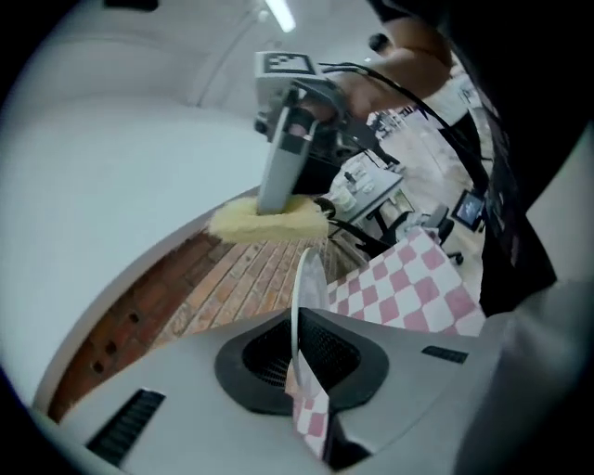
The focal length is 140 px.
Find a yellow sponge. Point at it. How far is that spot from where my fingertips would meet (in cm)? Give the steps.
Where the fingertips would meet: pixel (304, 304), depth ≈ 11.0 cm
Yellow sponge: pixel (234, 223), depth ≈ 10.6 cm
Forward = object depth − fingertip depth = 10.6 − 11.0 = -0.4 cm
Right of the fingertips ≈ -5.6 cm
Down from the fingertips ≈ -6.6 cm
Total distance = √(forward² + right² + down²) = √((-0.4)² + (-5.6)² + (-6.6)²) = 8.7 cm
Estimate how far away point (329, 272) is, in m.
0.979
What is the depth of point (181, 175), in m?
0.463
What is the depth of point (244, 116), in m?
1.886
